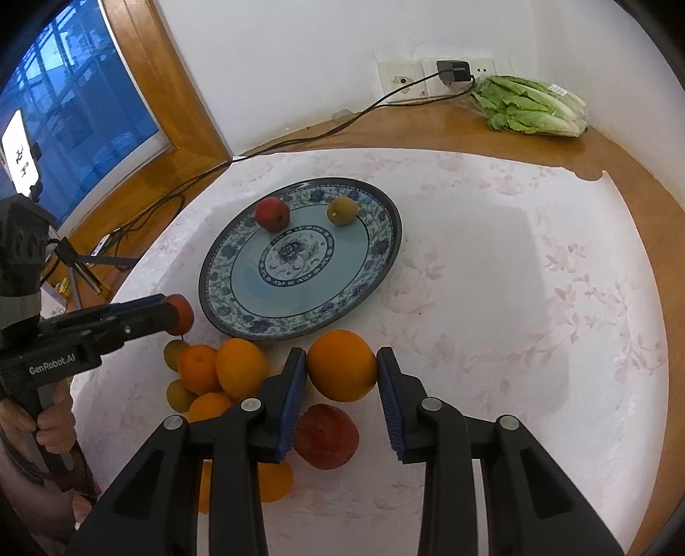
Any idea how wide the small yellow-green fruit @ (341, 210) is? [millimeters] ~26 mm.
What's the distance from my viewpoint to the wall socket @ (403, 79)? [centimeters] ~38.3 cm.
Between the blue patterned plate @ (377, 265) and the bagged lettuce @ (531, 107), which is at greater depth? The bagged lettuce.
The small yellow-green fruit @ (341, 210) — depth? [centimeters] ~20.7 cm.
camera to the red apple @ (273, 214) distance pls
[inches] ~8.7 in.
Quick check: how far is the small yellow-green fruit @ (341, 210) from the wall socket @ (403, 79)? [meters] ~0.400 m.
